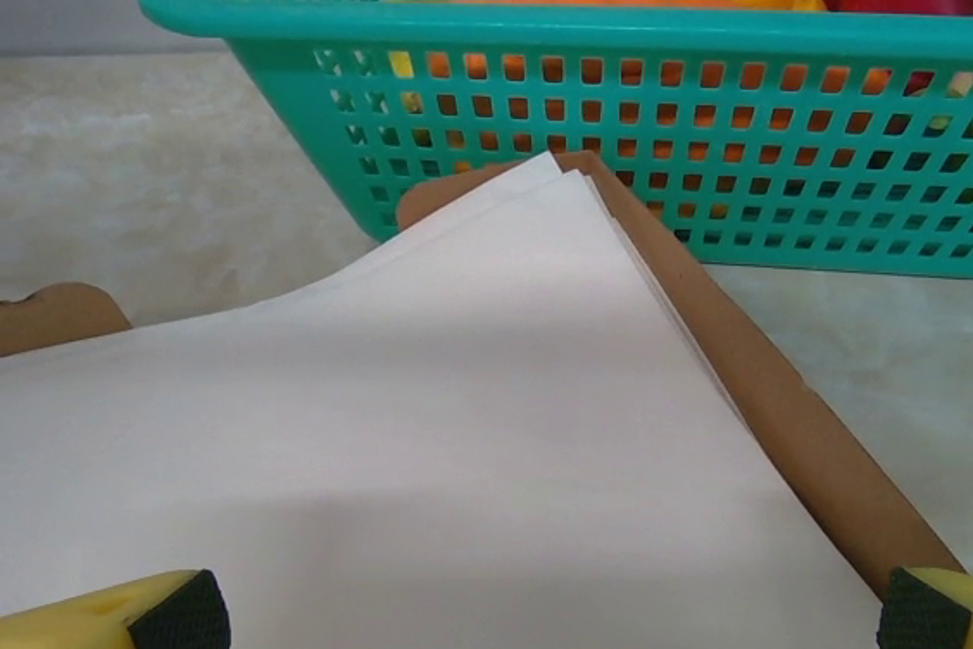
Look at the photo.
Input: Which way and how far, horizontally and vertically, to line the fingers up with the teal basket seen at column 727, row 116?
(a) left by 5 cm; up by 5 cm
(b) left by 5 cm; down by 5 cm
(c) right by 5 cm; up by 5 cm
(d) right by 5 cm; down by 5 cm
Output: (c)
Input: Is the separation between the brown board seen at column 775, row 418 and the tool tip below 5 cm?
(a) Yes
(b) No
Output: (b)
Input: Ignoring left-right and up-down, how far ahead of the fingers along the approach axis is the teal basket seen at column 727, row 116?
(a) 44 cm
(b) 24 cm
(c) 7 cm
(d) 13 cm
Output: (d)
